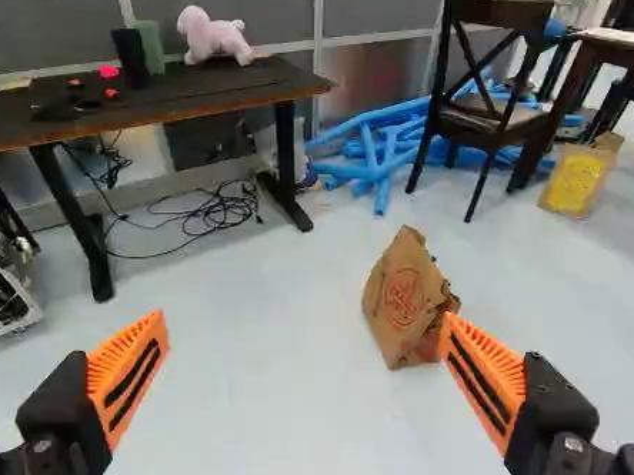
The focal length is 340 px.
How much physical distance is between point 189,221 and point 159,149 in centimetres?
38.6

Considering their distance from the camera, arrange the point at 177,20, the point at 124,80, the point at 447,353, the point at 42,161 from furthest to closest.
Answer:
1. the point at 177,20
2. the point at 124,80
3. the point at 42,161
4. the point at 447,353

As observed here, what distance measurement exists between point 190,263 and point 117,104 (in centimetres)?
65.6

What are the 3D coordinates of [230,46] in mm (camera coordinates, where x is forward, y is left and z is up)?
(1437, 364, 804)

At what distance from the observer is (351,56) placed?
1944 mm

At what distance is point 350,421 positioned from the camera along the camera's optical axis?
953 mm

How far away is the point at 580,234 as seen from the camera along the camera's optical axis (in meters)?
1.704

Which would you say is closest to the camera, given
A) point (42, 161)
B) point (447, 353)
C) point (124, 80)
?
point (447, 353)

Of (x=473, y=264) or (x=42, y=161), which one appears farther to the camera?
(x=473, y=264)

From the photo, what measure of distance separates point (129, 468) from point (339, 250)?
105.9 cm

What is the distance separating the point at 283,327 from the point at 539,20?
1.349 meters

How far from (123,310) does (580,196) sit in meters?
2.168

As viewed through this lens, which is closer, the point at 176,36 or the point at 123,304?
the point at 123,304

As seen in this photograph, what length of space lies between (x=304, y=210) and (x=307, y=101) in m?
0.659

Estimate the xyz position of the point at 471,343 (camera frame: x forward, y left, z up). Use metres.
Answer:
(0.150, -0.068, -0.047)

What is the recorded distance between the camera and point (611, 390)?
3.484 feet

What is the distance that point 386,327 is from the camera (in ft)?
3.773

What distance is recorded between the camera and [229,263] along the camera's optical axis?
4.729 ft

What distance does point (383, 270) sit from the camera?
1.216m

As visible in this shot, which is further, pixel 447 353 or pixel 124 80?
pixel 124 80

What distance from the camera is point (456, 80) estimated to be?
2.380 metres

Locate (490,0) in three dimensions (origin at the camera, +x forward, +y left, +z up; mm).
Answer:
(1198, -595, 814)

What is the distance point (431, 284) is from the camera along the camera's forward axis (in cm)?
101.9
